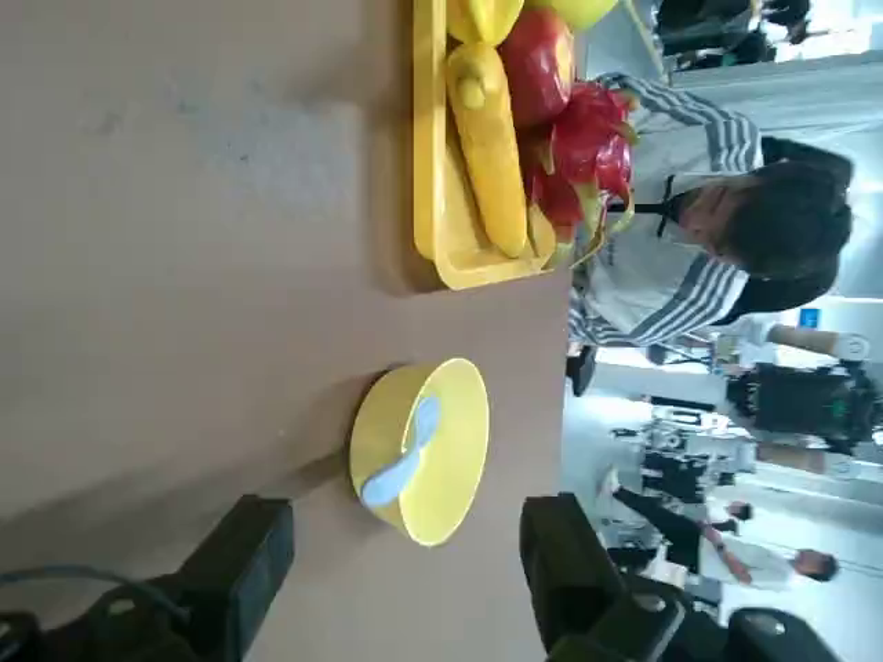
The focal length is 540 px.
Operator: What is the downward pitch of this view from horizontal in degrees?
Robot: 29 degrees
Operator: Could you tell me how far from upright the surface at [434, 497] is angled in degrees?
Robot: 28 degrees
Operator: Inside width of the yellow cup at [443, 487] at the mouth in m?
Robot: 0.109 m
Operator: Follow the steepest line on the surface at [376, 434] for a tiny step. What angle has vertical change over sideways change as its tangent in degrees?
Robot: 75 degrees
